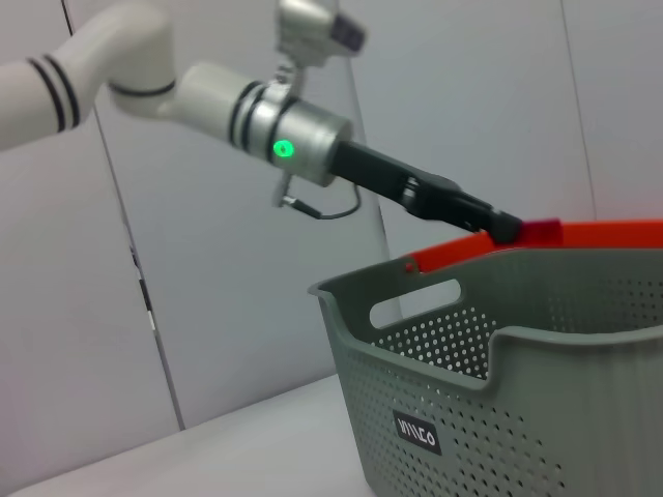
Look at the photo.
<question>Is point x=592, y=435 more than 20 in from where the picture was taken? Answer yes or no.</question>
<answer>no</answer>
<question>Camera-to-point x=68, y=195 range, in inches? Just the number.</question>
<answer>31.4</answer>
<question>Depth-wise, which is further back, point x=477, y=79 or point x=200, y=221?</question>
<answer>point x=200, y=221</answer>
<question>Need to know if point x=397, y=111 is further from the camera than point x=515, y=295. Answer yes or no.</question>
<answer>yes</answer>
